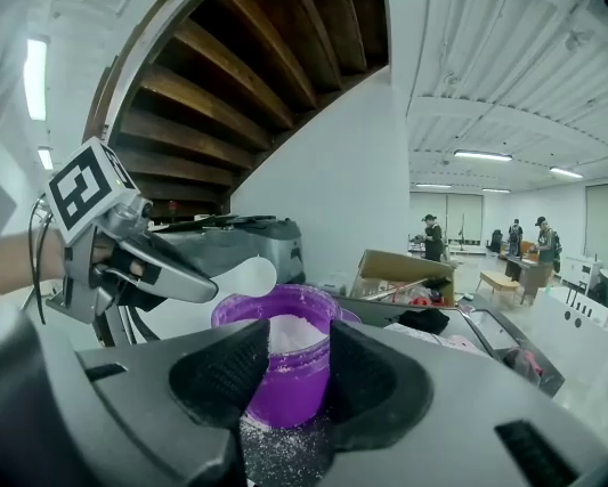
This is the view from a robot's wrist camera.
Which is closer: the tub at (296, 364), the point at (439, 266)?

The tub at (296, 364), it seems.

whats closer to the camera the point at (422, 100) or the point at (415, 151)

The closer one is the point at (422, 100).

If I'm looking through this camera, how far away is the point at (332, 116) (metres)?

Estimated at 1.32 meters.

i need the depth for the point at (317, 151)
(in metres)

1.44 meters from the camera.

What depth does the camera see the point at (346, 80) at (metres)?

About 1.15 meters from the camera.

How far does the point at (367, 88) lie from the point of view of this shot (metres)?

The point at (367, 88) sits about 1.17 meters away.

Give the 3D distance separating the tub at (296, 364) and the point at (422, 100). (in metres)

2.69 meters

